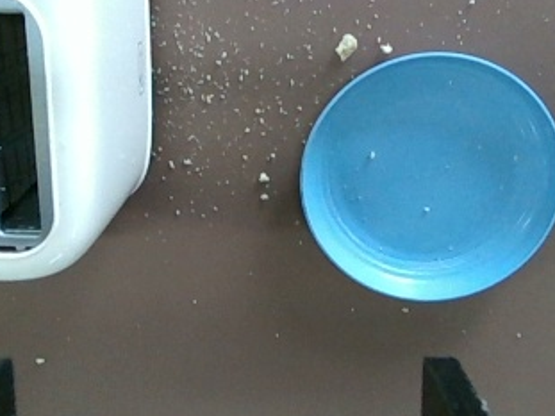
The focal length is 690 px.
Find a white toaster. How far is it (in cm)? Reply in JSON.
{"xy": [90, 70], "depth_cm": 38.3}
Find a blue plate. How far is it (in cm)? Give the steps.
Location: (434, 177)
Endpoints: (433, 52), (433, 300)
Size in the image = 300 − 52 = 248 px
True size ≈ 19.6 cm
Depth = focal length × true size / size in the image = 690 × 19.6 / 248 = 54.5 cm
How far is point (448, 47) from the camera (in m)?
0.518
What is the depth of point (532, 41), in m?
0.514
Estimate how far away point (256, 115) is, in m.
0.537
